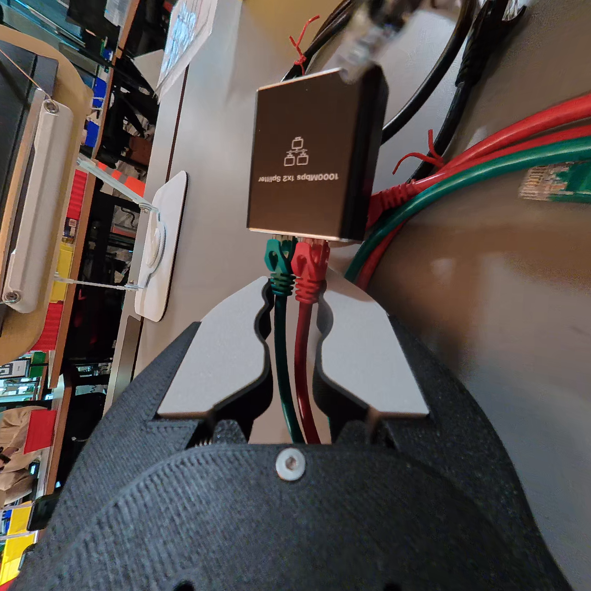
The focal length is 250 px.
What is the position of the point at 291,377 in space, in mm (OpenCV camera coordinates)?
(-2, 54, 162)

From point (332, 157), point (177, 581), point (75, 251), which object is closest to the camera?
point (177, 581)

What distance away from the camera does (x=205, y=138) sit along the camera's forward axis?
1.084 ft

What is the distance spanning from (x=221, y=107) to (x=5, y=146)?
21.9 cm

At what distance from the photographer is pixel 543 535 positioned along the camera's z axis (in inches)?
3.01

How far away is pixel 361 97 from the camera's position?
3.15 inches

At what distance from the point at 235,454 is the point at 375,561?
29 mm

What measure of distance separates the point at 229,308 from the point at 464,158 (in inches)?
4.33

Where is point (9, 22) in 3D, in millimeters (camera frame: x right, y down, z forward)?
(-4491, -4274, 3888)

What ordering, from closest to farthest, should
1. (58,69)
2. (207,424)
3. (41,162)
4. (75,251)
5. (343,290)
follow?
(207,424) → (343,290) → (41,162) → (58,69) → (75,251)

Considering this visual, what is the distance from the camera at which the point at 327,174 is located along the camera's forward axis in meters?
0.090

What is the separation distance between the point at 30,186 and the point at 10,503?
98.94 inches

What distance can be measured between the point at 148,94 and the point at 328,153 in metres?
5.037

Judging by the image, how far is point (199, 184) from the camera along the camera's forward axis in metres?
0.324

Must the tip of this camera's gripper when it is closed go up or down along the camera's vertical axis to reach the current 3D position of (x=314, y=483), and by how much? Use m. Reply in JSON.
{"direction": "down", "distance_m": 0.045}

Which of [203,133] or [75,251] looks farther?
[75,251]

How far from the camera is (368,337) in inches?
3.37

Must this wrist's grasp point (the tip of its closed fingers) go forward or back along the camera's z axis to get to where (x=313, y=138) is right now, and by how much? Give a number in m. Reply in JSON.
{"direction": "back", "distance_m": 0.054}

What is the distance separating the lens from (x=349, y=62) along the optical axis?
7.9cm

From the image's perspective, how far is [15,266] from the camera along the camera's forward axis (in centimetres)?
23.2

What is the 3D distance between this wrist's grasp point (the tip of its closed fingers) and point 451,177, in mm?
86

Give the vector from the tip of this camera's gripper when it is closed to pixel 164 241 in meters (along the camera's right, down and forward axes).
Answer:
(-0.198, -0.073, 0.232)

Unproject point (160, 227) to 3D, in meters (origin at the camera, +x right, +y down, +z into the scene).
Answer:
(-0.213, -0.107, 0.390)

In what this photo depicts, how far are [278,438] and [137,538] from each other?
0.133m

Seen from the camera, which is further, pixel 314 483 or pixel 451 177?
pixel 451 177

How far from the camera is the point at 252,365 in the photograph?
0.076 metres

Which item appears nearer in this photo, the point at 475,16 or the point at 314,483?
the point at 314,483
